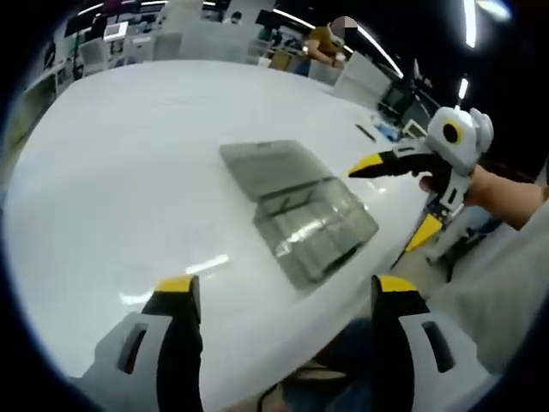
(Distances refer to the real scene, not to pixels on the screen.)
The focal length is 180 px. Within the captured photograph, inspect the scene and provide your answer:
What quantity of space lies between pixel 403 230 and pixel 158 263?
1.604 feet

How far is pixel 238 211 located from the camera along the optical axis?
0.245m

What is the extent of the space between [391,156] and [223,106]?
408mm

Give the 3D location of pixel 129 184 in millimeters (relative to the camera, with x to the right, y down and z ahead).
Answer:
(-221, -21, 194)

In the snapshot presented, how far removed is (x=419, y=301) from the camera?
2.52 inches

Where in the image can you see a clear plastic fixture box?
(273,245)

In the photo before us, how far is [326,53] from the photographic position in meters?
1.246

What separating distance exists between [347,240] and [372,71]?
140.5 centimetres

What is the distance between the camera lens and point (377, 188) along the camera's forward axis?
0.442m

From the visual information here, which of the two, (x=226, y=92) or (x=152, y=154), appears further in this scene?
(x=226, y=92)

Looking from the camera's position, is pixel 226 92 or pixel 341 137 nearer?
pixel 226 92

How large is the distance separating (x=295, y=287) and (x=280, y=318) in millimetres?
45

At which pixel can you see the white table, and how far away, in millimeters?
(129,172), 204 millimeters

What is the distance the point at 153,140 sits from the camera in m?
0.259

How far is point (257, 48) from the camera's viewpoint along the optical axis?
6.681 ft

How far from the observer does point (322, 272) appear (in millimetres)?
232

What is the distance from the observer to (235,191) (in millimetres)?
263

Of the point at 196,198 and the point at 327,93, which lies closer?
the point at 196,198

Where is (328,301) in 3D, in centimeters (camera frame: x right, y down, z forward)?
(6.1, 13.4, 20.7)
